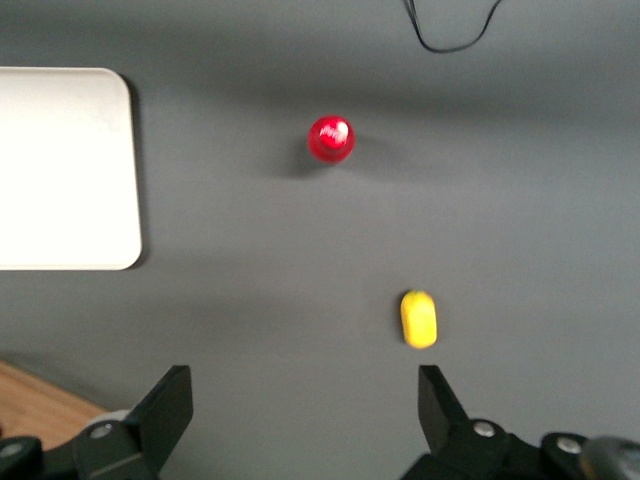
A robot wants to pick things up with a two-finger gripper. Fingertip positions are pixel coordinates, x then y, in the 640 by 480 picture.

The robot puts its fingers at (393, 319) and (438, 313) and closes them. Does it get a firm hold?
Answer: Yes

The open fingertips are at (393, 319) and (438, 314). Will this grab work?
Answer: Yes

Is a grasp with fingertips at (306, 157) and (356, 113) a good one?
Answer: Yes

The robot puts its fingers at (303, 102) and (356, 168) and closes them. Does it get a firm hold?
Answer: Yes

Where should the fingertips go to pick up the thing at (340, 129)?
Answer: [[303, 125], [355, 153]]

